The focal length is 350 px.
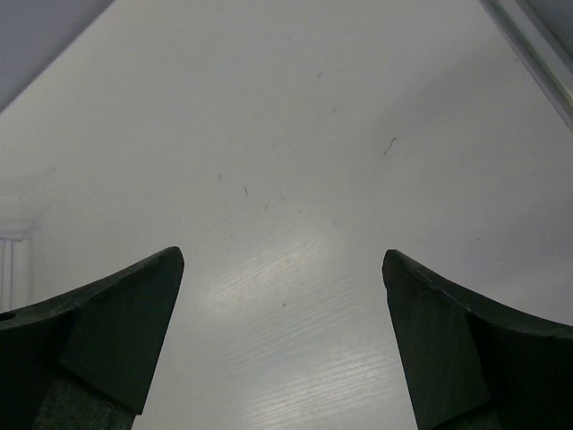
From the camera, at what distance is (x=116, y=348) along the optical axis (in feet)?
0.317

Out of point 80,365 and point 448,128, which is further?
point 448,128

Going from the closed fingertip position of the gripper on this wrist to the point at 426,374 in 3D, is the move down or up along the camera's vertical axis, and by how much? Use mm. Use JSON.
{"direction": "down", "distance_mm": 28}

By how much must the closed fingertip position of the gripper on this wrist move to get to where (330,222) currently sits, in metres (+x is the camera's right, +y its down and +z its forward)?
(0.040, -0.010, 0.183)

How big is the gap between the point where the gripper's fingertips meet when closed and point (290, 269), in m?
0.199

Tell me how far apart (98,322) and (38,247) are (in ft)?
1.666

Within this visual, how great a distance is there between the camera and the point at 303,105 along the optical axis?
348mm

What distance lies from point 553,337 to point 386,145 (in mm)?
276

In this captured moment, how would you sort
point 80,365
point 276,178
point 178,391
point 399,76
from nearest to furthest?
point 80,365 → point 399,76 → point 276,178 → point 178,391

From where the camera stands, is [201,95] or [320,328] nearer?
[320,328]

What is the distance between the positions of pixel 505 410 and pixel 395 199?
0.833ft

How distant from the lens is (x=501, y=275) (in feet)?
0.907

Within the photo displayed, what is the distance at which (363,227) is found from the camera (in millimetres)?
320

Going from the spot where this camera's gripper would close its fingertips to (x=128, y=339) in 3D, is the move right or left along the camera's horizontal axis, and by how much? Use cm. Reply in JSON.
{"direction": "left", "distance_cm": 4.3}

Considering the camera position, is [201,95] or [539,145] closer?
[539,145]

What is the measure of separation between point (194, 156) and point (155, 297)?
0.295 metres

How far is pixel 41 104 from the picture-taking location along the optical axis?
502 mm

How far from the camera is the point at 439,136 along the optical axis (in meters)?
0.299

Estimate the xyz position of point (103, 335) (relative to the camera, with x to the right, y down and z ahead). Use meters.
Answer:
(-0.049, 0.032, 0.090)

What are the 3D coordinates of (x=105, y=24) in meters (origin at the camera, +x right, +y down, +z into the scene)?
(-0.250, -0.250, 0.461)

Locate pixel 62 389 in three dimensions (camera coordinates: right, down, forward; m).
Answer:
(-0.049, 0.038, 0.074)

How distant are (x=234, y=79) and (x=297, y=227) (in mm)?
177

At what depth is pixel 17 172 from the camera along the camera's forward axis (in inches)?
20.26

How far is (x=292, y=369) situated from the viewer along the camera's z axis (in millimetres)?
338

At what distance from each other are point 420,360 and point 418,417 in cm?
1.8

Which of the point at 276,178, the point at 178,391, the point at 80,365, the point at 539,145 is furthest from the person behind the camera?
the point at 178,391

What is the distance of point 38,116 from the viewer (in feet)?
1.653
